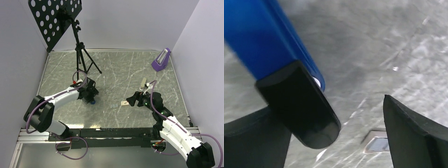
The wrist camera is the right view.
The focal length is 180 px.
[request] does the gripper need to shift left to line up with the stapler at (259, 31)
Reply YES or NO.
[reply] YES
